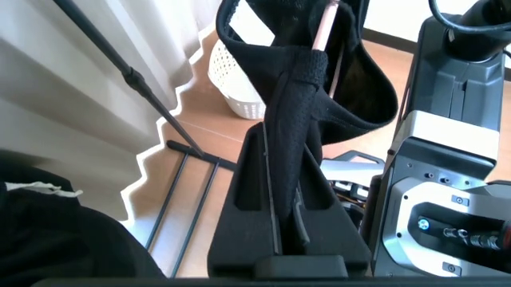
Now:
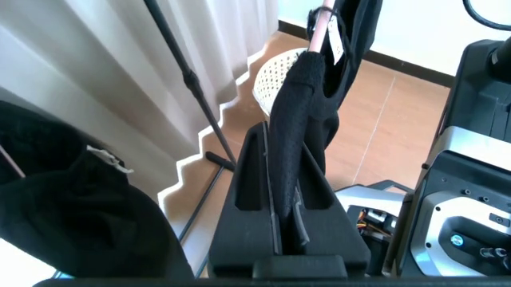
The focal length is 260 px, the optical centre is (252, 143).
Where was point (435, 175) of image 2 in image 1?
[401, 162]
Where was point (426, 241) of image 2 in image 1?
[397, 231]
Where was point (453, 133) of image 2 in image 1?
[416, 118]
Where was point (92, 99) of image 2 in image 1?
[14, 110]
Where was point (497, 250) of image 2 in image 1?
[460, 232]
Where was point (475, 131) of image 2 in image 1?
[436, 114]
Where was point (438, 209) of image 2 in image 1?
[406, 197]
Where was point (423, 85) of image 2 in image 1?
[378, 49]
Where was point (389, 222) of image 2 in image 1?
[355, 189]
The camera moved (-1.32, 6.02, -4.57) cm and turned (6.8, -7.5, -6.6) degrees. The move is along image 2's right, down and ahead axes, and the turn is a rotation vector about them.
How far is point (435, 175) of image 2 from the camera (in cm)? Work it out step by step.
Match in image 1: (401, 162)
Lens distortion: small
With the camera's turn undone = (401, 162) rotated by (-6.8, 7.5, 6.6) degrees = (448, 218)
Disparity in y = 218 − 175 = 43 px
Pixels from centre = 218 − 143 = 75 px
Depth = (focal length × move down − pixels from centre × move ahead) ÷ disparity = (260 × 6.02 − 75 × (-4.57)) ÷ 43 = (1565.2 − (-342.75)) ÷ 43 = 1907.95 ÷ 43 = 44.4 cm
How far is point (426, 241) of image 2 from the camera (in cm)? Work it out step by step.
Match in image 1: (397, 231)
Lens distortion: small
With the camera's turn undone = (397, 231) rotated by (-6.8, 7.5, 6.6) degrees = (440, 298)
Disparity in y = 298 − 241 = 57 px
Pixels from centre = 298 − 143 = 155 px
Depth = (focal length × move down − pixels from centre × move ahead) ÷ disparity = (260 × 6.02 − 155 × (-4.57)) ÷ 57 = (1565.2 − (-708.35)) ÷ 57 = 2273.55 ÷ 57 = 39.9 cm
